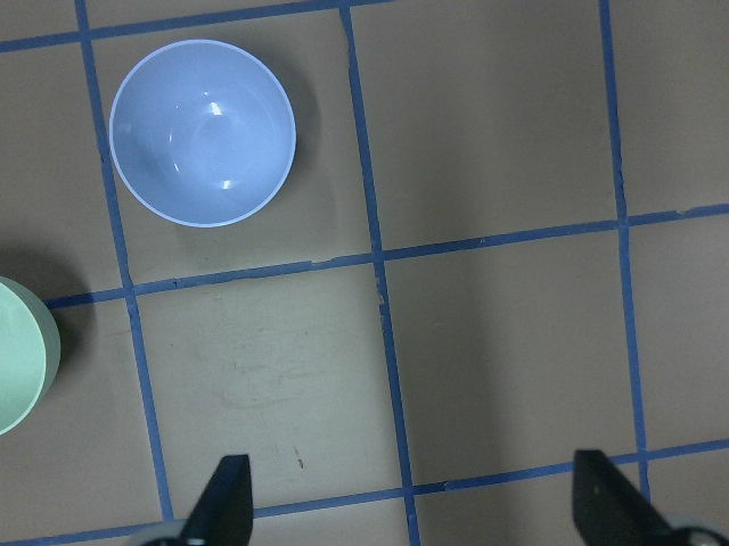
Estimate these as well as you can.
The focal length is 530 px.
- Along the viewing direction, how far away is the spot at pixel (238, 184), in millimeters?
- It's roughly 500 mm from the lens.
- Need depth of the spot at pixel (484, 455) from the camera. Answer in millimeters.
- Approximately 534 mm.
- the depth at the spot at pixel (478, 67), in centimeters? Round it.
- Looks like 50 cm.
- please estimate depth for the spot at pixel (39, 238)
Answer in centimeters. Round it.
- The spot at pixel (39, 238) sits about 50 cm away.
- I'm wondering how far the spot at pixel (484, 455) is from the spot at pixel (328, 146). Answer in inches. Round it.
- Approximately 14 in.
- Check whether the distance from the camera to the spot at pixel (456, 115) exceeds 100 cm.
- no
